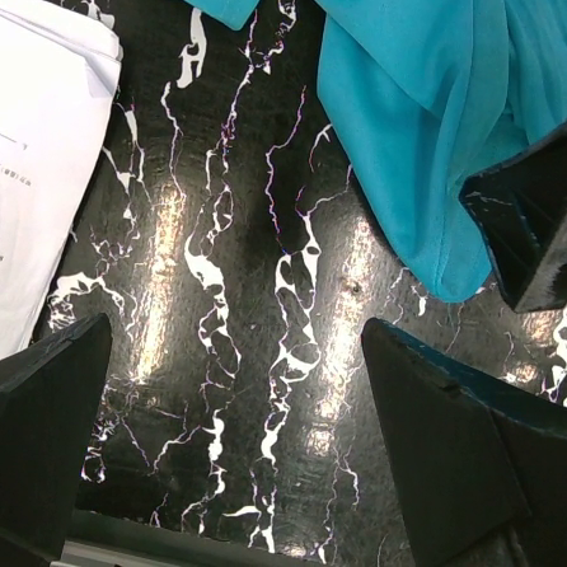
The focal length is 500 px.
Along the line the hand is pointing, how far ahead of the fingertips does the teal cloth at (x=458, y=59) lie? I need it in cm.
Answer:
~15.5 centimetres
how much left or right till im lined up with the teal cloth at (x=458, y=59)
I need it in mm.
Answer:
right: 108 millimetres
